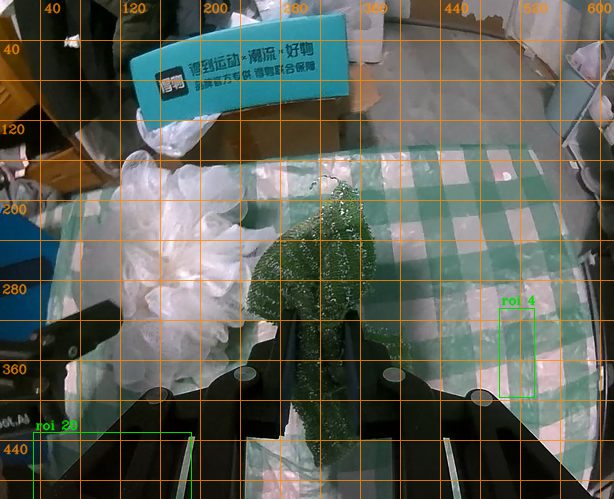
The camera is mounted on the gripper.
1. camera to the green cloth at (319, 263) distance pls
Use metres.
0.123 meters
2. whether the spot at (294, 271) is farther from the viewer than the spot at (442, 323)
nope
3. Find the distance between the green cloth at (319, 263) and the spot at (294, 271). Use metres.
0.013 meters
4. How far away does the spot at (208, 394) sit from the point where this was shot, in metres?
0.067 meters
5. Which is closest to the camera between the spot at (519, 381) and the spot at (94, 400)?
the spot at (519, 381)
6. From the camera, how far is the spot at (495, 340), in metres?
0.199 meters
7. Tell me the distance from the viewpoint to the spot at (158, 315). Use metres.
0.143 meters
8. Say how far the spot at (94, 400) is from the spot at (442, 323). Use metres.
0.346 meters
